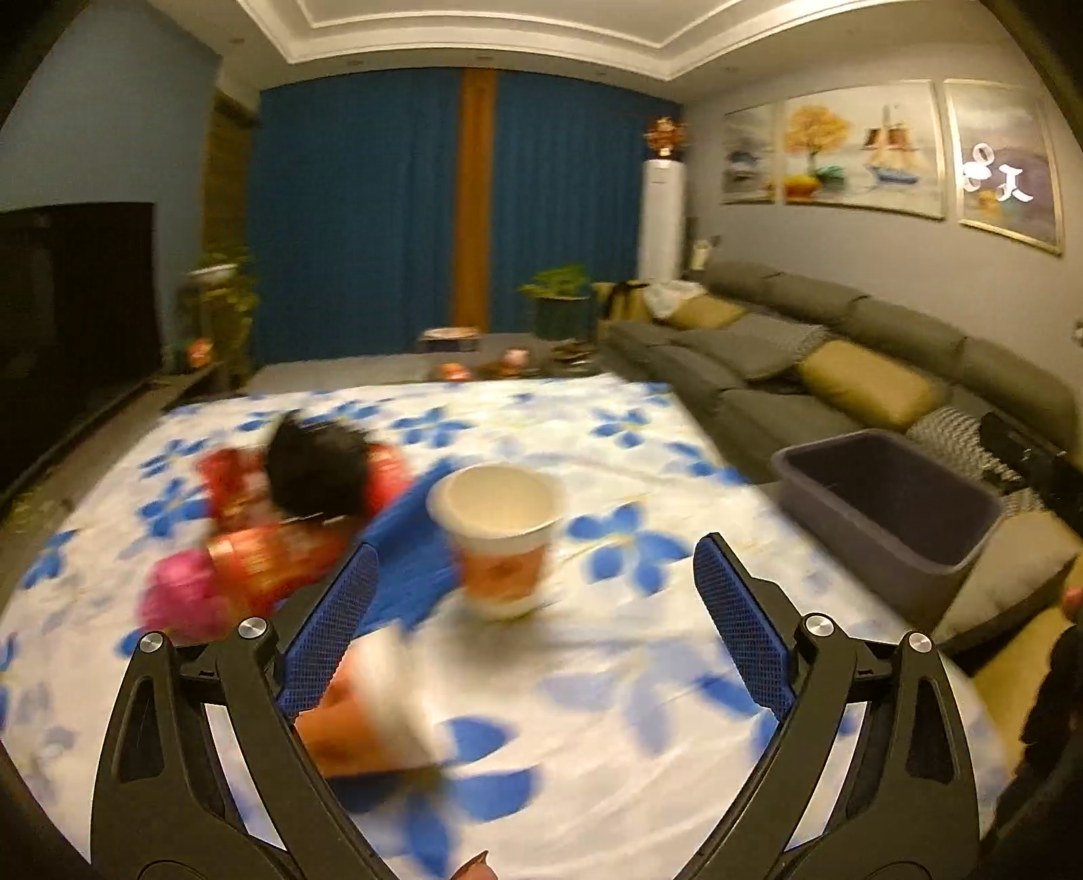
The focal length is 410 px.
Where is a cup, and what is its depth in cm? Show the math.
Position in the image: (498, 514)
Edges: (480, 465), (538, 603)
Size in the image = √((538 - 480)² + (603 - 465)²) = 150 px
Actual size ≈ 9.3 cm
Depth = focal length × actual size / size in the image = 410 × 9.3 / 150 = 25.4 cm
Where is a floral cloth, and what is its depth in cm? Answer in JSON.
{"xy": [603, 726], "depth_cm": 16.9}
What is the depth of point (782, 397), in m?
1.460
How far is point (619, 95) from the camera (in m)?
2.572
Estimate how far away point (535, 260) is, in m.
3.059
